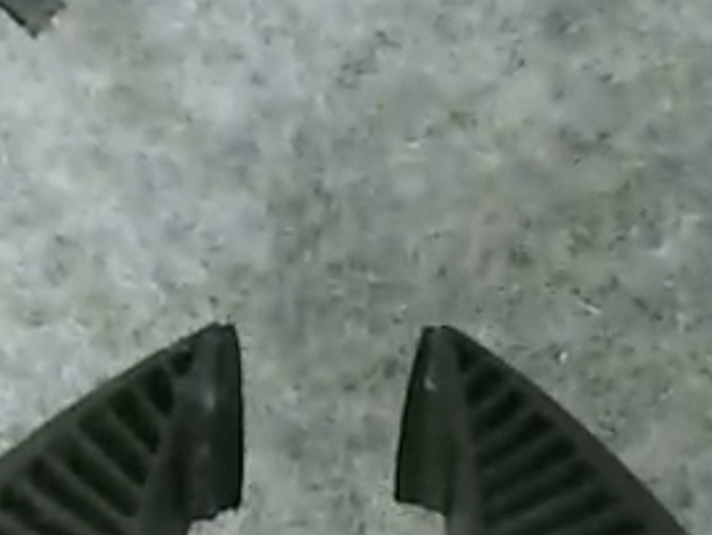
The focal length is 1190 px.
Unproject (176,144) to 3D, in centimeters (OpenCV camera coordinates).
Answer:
(-2.2, -1.5, 14.3)

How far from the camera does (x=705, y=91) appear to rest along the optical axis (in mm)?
145

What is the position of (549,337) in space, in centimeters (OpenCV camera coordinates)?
(2.4, 0.9, 14.8)

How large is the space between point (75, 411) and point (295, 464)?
1.63 inches

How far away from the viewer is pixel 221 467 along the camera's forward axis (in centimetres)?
12.0

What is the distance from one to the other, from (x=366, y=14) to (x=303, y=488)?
5.8 centimetres

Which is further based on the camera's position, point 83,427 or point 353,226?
point 353,226

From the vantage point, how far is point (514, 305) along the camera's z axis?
0.15 m

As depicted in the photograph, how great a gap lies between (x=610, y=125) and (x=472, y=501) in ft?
0.19

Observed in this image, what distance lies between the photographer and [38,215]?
0.14 m

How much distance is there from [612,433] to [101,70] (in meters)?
0.08

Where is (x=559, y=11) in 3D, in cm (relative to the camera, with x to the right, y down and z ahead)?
(2.5, -3.1, 14.3)

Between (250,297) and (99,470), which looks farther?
(250,297)

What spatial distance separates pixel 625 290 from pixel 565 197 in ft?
0.04

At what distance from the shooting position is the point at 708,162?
0.15 metres

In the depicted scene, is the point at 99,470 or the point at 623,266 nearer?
the point at 99,470

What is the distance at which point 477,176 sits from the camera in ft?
0.48

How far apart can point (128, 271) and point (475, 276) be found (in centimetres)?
4.2

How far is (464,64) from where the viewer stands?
0.14 m

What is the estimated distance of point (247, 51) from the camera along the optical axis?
142 millimetres

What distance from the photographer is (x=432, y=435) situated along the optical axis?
11.9cm
